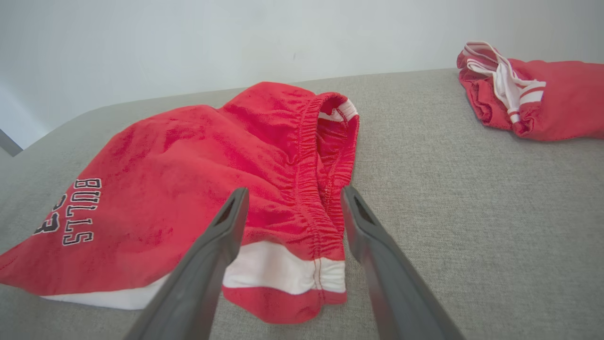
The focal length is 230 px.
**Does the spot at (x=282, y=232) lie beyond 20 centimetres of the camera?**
no

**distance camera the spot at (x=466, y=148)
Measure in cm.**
20.5 centimetres

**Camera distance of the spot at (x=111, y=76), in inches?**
27.1 inches

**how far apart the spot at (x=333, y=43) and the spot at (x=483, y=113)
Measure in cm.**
40.5 centimetres

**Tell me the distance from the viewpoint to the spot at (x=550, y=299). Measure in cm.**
12.0 centimetres

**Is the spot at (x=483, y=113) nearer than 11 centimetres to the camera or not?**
no

